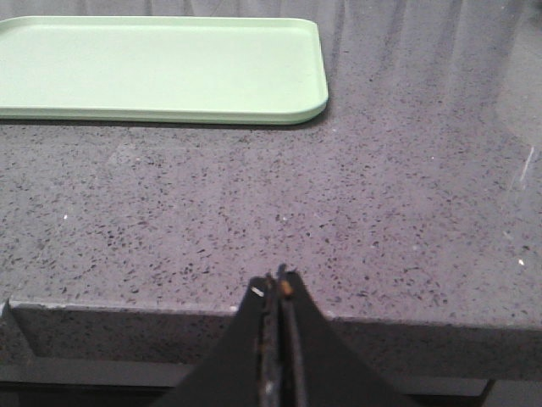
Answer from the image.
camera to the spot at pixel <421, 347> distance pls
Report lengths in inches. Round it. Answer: approx. 7 inches
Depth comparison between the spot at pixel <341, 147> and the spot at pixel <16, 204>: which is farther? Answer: the spot at pixel <341, 147>
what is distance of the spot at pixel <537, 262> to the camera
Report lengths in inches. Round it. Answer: approx. 8 inches
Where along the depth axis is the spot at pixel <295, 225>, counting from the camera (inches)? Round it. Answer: approx. 8 inches
